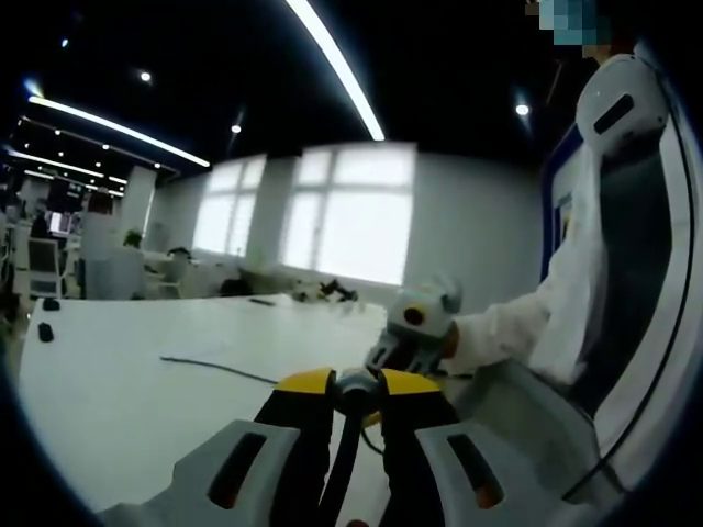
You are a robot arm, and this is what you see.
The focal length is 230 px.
Q: Estimate the distance that separates the point at (174,371) and the gland at pixel (357,387). No need to be exact. Answer in a sentence.
A: The direct distance between the point at (174,371) and the gland at pixel (357,387) works out to 0.6 metres.
Q: In terms of distance to the camera, which is greater: the gland at pixel (357,387) or the point at (360,204)? Answer in a sentence.
A: Of the gland at pixel (357,387) and the point at (360,204), the one sitting further away is the point at (360,204).
Q: Need to know the nearer one: the point at (174,371) or the point at (480,279). Answer in a sentence.
A: Between the point at (174,371) and the point at (480,279), the one closer to the camera is the point at (174,371).
Q: Which is further into the scene, the point at (204,352) or the point at (294,227)? Answer in a sentence.
A: For the point at (204,352) versus the point at (294,227), the deeper object is the point at (294,227).
Q: Which one's further back, the point at (187,176) or the point at (368,272)? Answer in a sentence.
A: Between the point at (187,176) and the point at (368,272), the object deeper in the scene is the point at (187,176).
